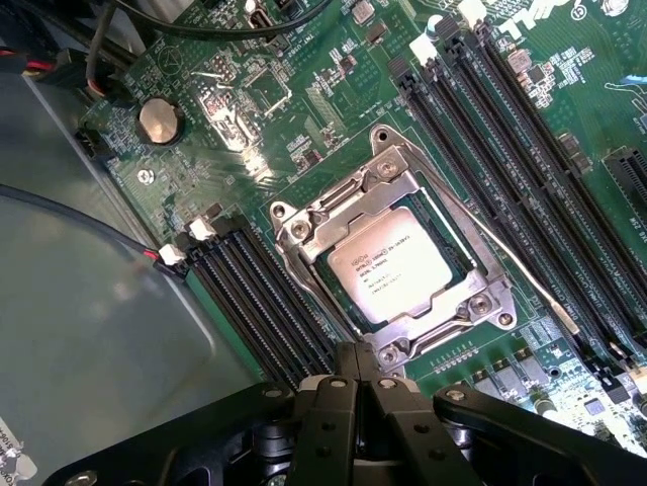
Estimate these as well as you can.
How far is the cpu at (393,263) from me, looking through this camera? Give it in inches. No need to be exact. Roughly 7 inches.
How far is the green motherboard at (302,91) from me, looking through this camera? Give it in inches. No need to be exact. Roughly 7 inches.
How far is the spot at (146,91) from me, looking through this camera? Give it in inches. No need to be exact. Roughly 7 inches.
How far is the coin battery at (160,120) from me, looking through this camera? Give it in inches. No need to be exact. Roughly 7 inches.
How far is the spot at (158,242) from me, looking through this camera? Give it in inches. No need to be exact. Roughly 8 inches.
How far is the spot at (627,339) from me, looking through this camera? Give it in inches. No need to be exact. Roughly 6 inches.
